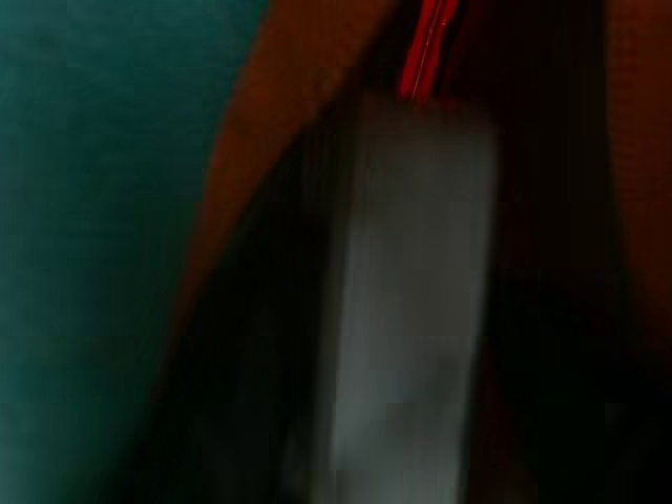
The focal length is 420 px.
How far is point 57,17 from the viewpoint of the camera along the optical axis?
7.9cm

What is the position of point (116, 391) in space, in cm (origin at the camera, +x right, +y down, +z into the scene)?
(-4.4, 2.8, 8.3)

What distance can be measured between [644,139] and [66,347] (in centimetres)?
11.9

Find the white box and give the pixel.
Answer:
(415, 315)

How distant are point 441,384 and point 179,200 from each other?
0.201ft

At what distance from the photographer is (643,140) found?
0.253ft

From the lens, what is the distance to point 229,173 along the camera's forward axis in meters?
0.076

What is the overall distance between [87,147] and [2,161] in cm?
1.6

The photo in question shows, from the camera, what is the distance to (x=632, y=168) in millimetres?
77

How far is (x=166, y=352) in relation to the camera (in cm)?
8.3

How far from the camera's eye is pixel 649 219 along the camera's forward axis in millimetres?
78

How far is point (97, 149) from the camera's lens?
0.290 ft

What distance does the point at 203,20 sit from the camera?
0.254 feet

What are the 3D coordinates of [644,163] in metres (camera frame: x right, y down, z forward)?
(0.058, -0.017, 0.077)
